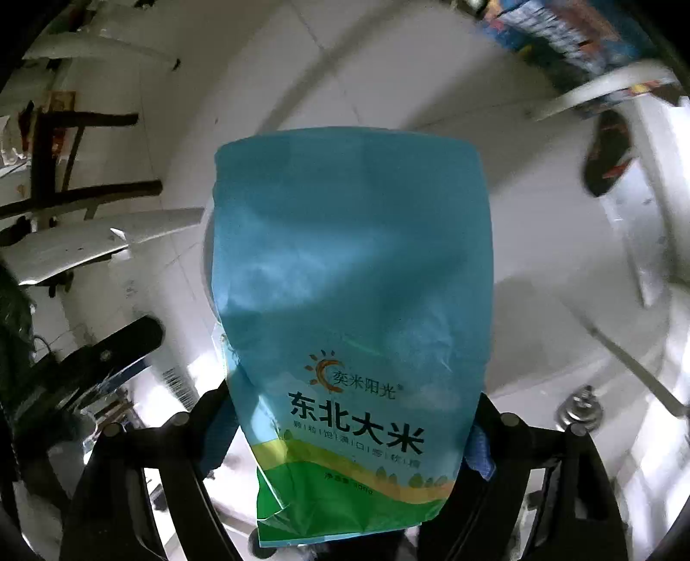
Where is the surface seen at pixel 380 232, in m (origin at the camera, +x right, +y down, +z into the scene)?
(0.010, -0.016, 0.073)

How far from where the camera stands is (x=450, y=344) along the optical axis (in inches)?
2.91

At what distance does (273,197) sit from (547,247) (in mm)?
526

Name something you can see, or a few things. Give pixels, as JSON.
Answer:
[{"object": "dark shoe", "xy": [608, 152]}]

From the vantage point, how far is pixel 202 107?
1.676 ft

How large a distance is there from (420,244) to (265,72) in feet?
2.140

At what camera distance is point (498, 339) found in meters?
0.474

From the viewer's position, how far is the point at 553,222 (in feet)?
1.250

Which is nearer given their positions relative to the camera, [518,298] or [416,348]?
[416,348]

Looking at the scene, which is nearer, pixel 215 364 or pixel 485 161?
pixel 485 161

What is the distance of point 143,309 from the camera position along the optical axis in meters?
0.789

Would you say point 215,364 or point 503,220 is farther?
point 215,364

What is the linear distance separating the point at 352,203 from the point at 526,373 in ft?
1.984

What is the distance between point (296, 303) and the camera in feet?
0.259

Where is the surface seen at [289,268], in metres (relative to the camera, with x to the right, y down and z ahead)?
(-0.016, -0.006, 0.078)

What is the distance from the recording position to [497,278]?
44.6cm

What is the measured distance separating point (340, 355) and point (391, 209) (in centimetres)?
4.5

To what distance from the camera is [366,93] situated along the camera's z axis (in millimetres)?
415
